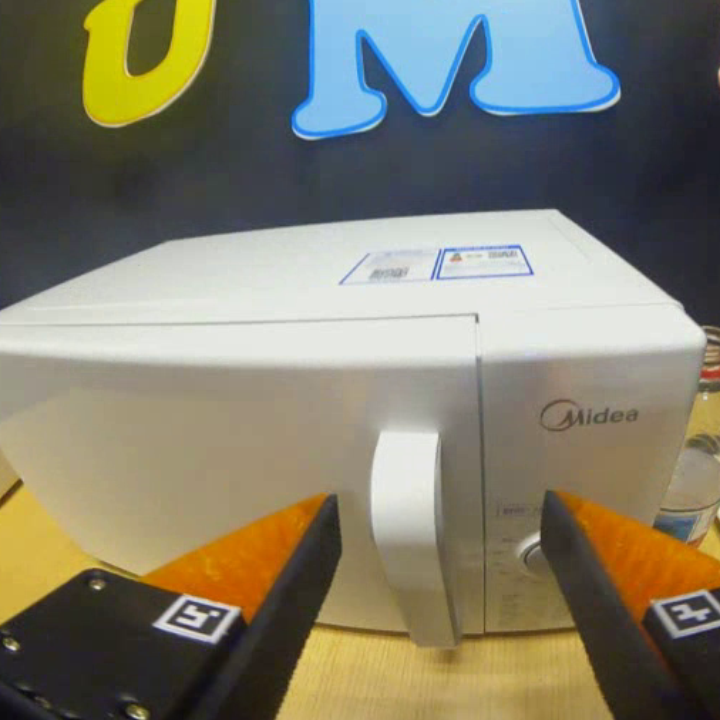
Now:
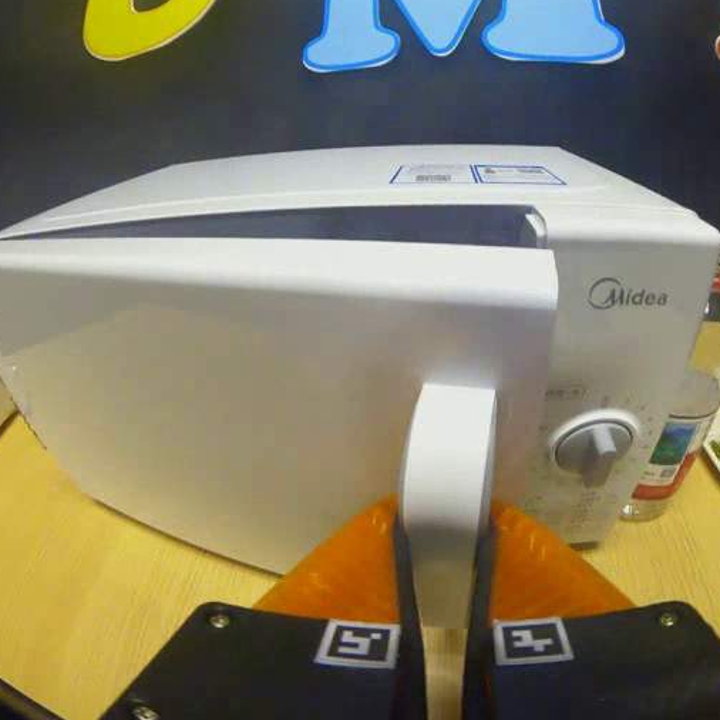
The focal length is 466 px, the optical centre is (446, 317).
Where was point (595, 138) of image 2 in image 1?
[600, 191]
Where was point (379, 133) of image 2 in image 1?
[375, 198]
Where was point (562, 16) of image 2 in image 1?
[551, 61]
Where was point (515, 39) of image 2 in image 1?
[504, 91]
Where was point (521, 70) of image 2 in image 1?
[514, 123]
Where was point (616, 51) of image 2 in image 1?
[612, 96]
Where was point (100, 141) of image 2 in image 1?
[107, 208]
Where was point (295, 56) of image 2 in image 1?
[285, 122]
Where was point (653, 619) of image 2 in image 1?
on the gripper
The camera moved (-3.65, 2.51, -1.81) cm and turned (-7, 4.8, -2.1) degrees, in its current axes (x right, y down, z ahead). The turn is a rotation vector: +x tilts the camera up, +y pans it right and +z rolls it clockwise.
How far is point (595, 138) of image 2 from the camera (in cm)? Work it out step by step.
In image 1: (600, 191)
Lens distortion: too large to triangulate
Depth by eye ≈ 46.4 cm
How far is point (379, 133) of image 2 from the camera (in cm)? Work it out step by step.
In image 1: (375, 198)
Lens distortion: too large to triangulate
Depth by eye ≈ 48.4 cm
